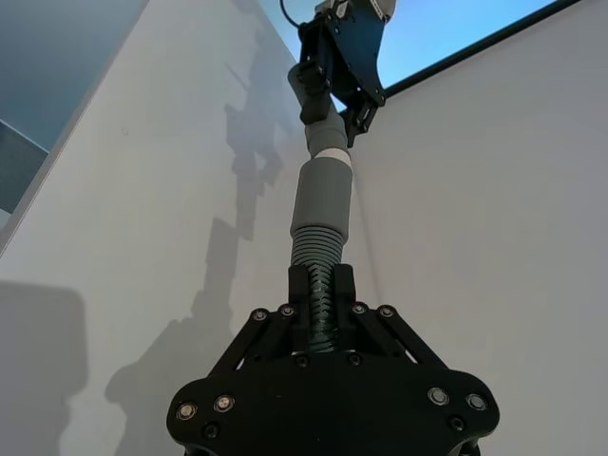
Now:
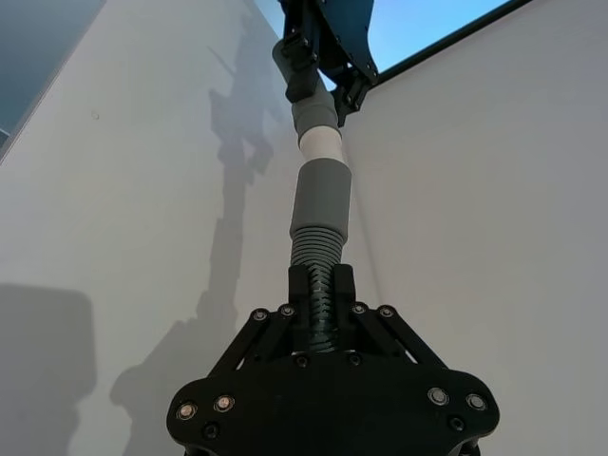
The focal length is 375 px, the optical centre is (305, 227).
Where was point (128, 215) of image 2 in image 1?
[149, 223]
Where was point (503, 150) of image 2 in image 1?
[506, 167]
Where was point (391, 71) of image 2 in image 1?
[399, 86]
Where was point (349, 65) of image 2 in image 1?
[358, 89]
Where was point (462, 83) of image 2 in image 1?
[468, 99]
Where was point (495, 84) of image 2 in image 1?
[500, 102]
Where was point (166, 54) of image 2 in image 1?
[186, 71]
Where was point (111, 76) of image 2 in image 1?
[137, 94]
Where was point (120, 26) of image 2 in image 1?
[146, 46]
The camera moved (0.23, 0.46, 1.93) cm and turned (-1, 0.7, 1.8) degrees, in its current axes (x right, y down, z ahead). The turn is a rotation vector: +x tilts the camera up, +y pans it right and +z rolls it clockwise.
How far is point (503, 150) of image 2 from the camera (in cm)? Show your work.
Match in image 1: (506, 167)
Lens distortion: small
Corrected for the turn = (506, 167) rotated by (1, -0.7, -1.8) degrees = (499, 154)
Shift in x = 499 − 503 = -4 px, too small to triangulate
Depth ≈ 70.5 cm
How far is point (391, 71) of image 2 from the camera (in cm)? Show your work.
Match in image 1: (399, 86)
Lens distortion: small
Corrected for the turn = (399, 86) rotated by (1, -0.7, -1.8) degrees = (390, 76)
Shift in y = 76 − 71 = 5 px, too small to triangulate
Depth ≈ 104.6 cm
